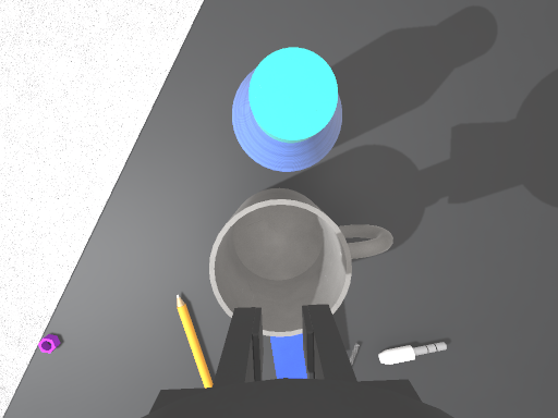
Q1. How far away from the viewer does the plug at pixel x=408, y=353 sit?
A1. Approximately 10.7 inches

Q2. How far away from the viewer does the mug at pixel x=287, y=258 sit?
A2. Approximately 10.5 inches

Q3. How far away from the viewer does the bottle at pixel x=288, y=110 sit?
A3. Approximately 4.2 inches

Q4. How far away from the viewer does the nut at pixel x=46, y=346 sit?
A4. Approximately 10.8 inches

